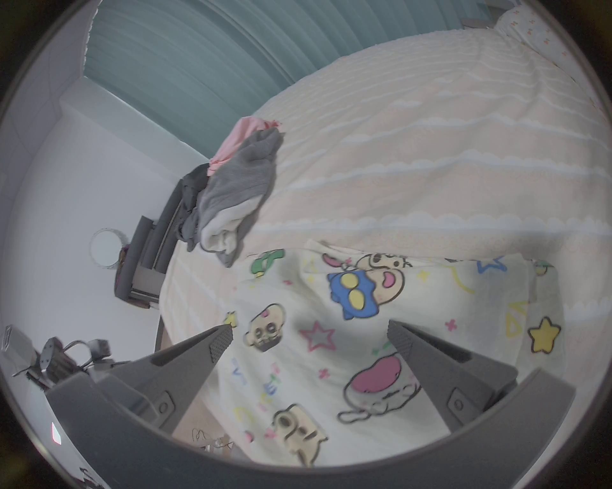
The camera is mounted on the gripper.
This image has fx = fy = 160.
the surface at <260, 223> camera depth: 12 in
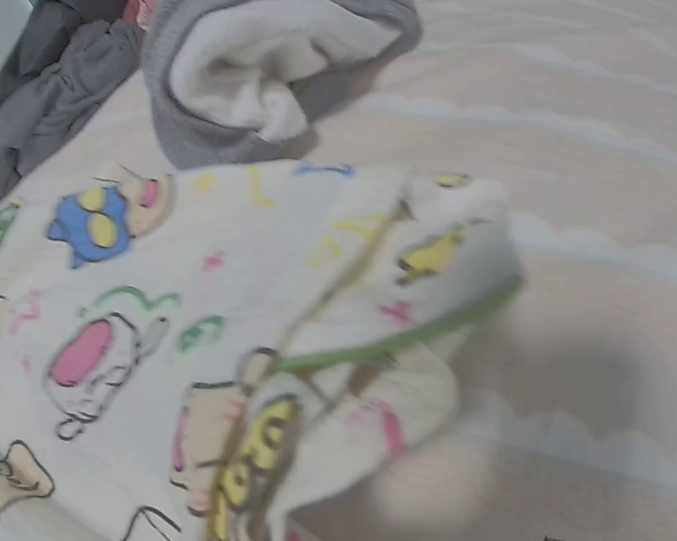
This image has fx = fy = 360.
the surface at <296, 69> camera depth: 7 in
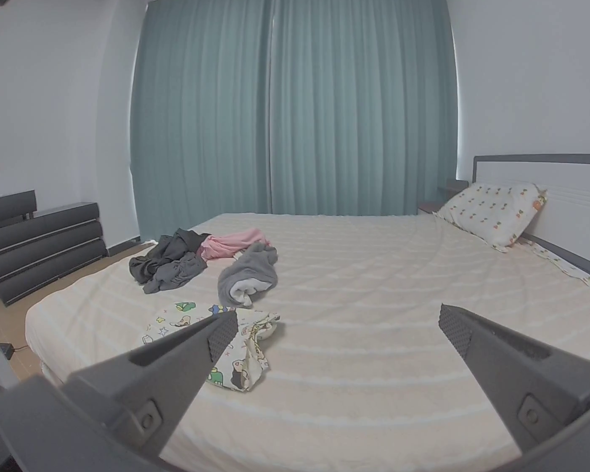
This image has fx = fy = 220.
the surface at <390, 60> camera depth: 52 in
